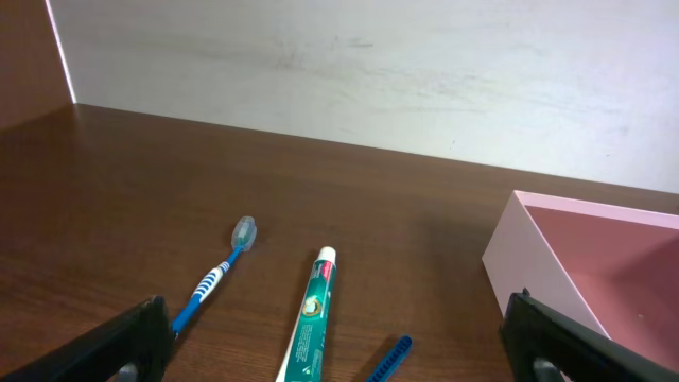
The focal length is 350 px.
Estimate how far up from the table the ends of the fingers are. about 168 millimetres
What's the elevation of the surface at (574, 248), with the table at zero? about 39 millimetres
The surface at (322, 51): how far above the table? about 151 millimetres
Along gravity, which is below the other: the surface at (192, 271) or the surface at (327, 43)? the surface at (192, 271)
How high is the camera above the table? about 246 millimetres
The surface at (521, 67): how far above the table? about 171 millimetres
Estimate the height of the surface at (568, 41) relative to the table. about 218 millimetres
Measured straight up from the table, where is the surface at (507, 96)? about 124 millimetres
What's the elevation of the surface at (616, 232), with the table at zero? about 68 millimetres
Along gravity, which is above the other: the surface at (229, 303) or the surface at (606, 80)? the surface at (606, 80)
